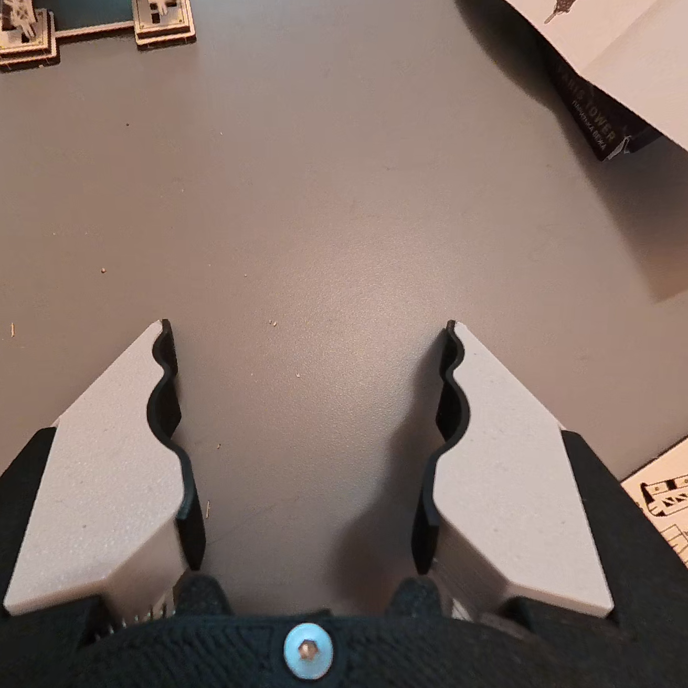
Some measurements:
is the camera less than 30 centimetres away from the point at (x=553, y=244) yes
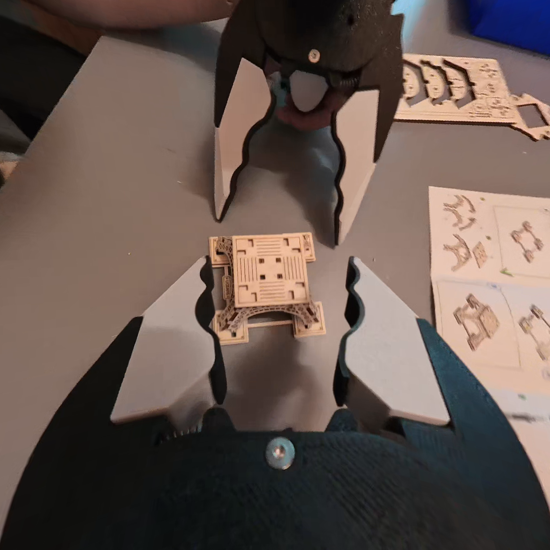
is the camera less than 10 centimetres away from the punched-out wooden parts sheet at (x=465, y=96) no
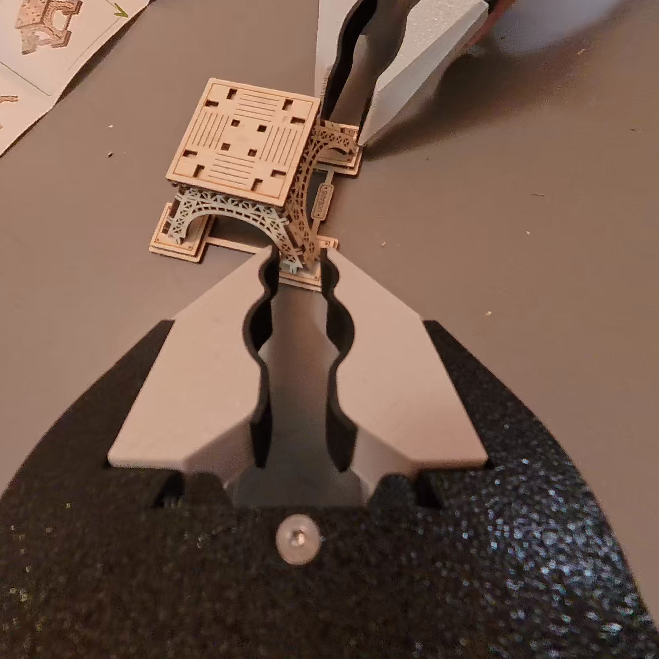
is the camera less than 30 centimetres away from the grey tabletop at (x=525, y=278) yes
